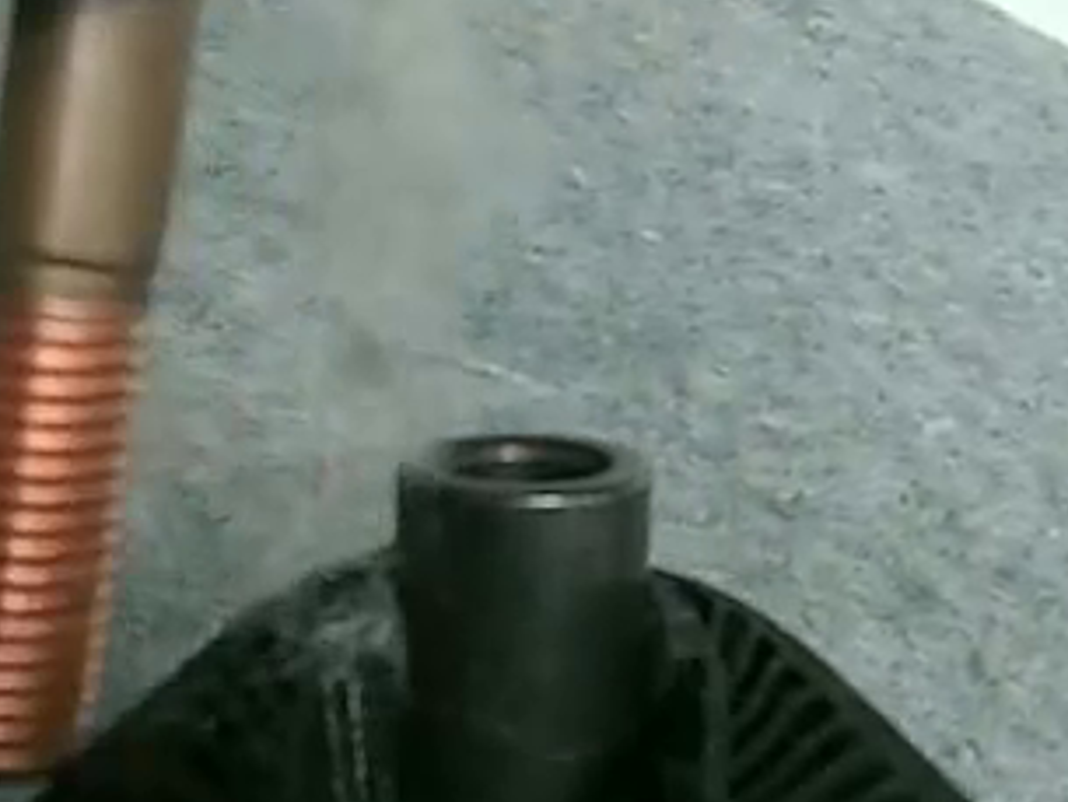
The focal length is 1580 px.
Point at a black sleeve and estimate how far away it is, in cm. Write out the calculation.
Location: (523, 688)
Edge pixels: (400, 700), (659, 708)
Apparent span = √((659 − 400)² + (708 − 700)²) = 259 px
Actual span ≈ 1.9 cm
Depth = focal length × actual span ÷ apparent span = 1580 × 1.9 ÷ 259 = 11.6 cm
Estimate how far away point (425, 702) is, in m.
0.113
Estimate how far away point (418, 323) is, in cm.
26.5
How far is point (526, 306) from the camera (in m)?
0.277
